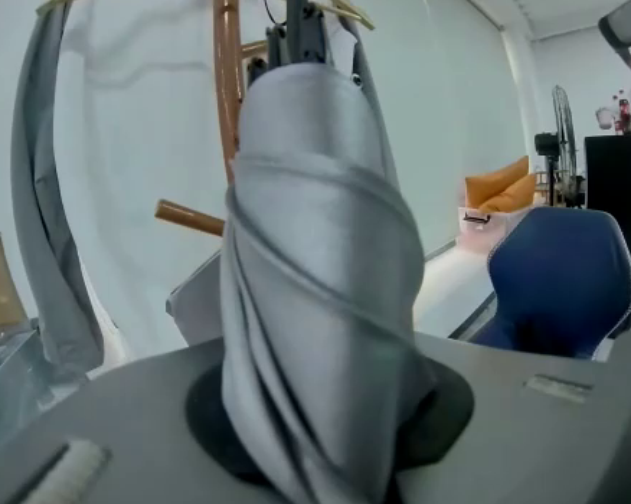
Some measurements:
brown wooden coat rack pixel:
column 224, row 59
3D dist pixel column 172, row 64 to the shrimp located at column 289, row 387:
Not in view
